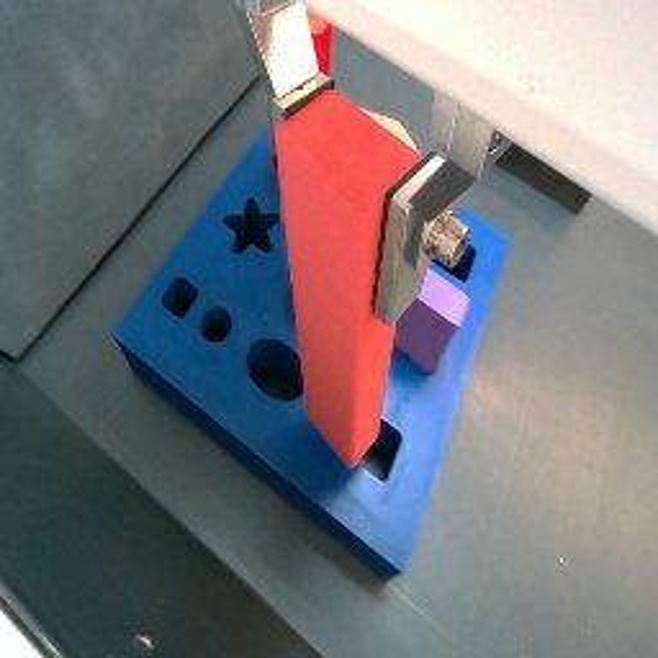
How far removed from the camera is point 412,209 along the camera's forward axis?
0.355 feet

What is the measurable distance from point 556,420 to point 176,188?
15.18 inches

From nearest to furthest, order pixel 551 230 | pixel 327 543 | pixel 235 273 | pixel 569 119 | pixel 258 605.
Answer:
pixel 569 119 < pixel 258 605 < pixel 327 543 < pixel 235 273 < pixel 551 230

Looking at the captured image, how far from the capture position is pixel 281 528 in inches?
11.37

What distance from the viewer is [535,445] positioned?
32.9 cm

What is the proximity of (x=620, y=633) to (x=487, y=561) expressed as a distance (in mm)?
96

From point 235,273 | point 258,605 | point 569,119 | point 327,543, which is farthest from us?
point 235,273

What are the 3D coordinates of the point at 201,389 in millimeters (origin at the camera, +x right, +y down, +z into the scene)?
(-80, 29, 271)

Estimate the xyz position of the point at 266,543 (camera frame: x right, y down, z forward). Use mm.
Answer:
(-39, 113, 284)

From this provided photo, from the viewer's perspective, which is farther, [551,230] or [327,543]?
[551,230]

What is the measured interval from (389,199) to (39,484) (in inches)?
8.11

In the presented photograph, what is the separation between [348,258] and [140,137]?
1.076 ft

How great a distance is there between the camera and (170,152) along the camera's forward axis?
1.301 feet

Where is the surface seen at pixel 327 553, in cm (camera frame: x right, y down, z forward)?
(0.5, 11.8, 28.5)

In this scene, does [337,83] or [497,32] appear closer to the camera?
[497,32]

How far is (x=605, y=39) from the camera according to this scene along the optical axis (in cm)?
6.4

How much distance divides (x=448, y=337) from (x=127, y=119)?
0.318 meters

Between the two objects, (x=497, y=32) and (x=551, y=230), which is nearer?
(x=497, y=32)

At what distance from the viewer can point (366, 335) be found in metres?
0.154

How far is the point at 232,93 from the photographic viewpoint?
0.442 m

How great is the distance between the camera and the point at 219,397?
270mm

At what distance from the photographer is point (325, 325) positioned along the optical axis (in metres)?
0.165

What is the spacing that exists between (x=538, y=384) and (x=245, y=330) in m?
0.255
